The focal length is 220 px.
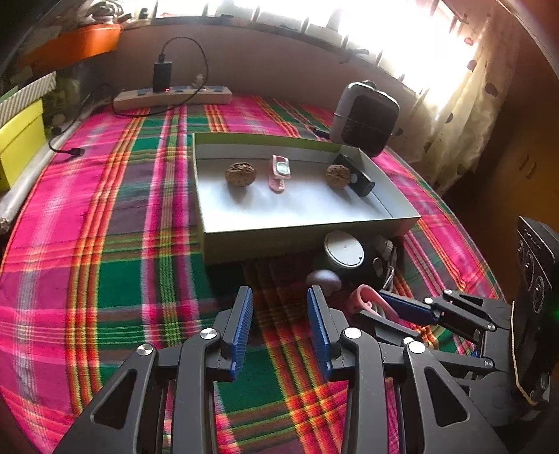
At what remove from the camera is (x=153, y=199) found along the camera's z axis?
6.86 inches

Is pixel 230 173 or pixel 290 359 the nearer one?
pixel 290 359

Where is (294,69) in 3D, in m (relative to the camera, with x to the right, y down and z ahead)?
(0.043, -0.478, 0.476)

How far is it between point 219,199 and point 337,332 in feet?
0.517

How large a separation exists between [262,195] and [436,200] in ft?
1.332

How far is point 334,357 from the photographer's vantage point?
0.070m

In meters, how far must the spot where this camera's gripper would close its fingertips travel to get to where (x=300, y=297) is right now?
0.032

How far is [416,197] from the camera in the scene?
34.5cm

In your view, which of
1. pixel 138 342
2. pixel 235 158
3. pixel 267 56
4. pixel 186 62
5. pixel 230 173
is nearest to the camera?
pixel 138 342

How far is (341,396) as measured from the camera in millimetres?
112

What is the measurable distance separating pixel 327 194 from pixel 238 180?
108mm

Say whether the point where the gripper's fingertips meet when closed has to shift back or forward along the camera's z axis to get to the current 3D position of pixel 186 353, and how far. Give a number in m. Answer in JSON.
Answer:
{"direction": "back", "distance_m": 0.066}

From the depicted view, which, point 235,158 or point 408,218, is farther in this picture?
point 235,158

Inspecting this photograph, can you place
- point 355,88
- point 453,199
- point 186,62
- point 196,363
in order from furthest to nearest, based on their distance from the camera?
point 453,199 > point 186,62 > point 355,88 > point 196,363

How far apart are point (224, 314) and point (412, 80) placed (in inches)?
37.85

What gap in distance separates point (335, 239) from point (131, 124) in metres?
0.351

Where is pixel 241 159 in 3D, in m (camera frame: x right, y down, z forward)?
(-0.045, -0.095, 0.247)

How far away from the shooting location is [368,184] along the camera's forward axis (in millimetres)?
251

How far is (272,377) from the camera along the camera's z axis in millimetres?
113

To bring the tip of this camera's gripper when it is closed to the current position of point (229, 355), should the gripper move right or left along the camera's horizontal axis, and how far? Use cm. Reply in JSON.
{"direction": "left", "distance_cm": 1.9}

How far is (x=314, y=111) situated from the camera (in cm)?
51.8

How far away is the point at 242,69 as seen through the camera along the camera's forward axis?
0.443 m

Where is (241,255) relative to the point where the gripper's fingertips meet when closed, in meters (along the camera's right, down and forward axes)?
(-0.027, -0.022, 0.021)

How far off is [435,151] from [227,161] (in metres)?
0.869

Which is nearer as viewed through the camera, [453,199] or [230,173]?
[230,173]

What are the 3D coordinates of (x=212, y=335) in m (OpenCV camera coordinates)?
(-0.027, 0.039, 0.077)

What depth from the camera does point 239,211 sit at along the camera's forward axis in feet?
0.624
